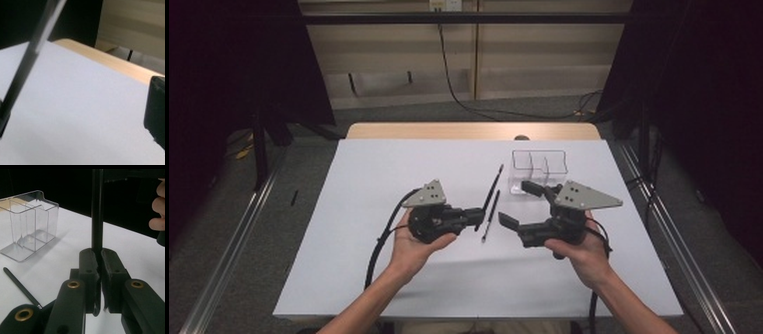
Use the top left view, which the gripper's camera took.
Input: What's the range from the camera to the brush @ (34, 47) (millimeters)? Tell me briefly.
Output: Seen from the camera, the brush @ (34, 47) lies at a depth of 119mm.
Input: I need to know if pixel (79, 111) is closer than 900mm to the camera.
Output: yes
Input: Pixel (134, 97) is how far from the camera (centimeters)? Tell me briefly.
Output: Pixel (134, 97) lies at roughly 45.0cm from the camera.
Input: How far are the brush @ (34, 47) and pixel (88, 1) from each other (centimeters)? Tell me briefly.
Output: As the crow flies, the brush @ (34, 47) to pixel (88, 1) is 130.6cm.
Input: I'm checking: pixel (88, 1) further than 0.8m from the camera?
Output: yes
